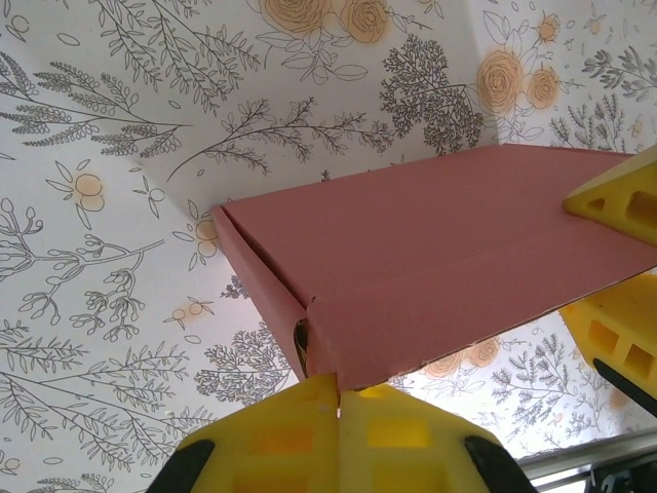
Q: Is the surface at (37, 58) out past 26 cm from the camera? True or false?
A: false
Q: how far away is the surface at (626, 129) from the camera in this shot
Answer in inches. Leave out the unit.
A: 13.0
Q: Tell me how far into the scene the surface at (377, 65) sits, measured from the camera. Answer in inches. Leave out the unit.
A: 9.0
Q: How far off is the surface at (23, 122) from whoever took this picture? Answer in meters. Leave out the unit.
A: 0.169
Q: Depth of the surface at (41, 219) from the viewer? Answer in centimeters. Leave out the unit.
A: 17.9
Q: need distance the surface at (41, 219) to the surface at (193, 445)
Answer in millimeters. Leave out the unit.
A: 165
